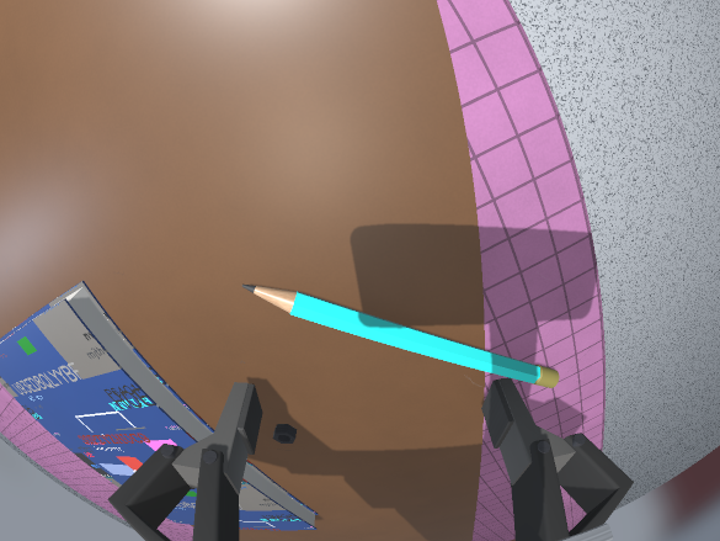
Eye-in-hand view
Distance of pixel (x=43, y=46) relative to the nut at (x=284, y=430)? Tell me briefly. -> About 18 cm, straight-line.
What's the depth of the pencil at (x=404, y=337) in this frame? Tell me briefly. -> Somewhere near 11 cm.
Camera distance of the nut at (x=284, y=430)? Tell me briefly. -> About 14 cm.
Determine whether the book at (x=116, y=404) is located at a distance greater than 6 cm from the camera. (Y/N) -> Y
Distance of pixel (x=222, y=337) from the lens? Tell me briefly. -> 12 cm.
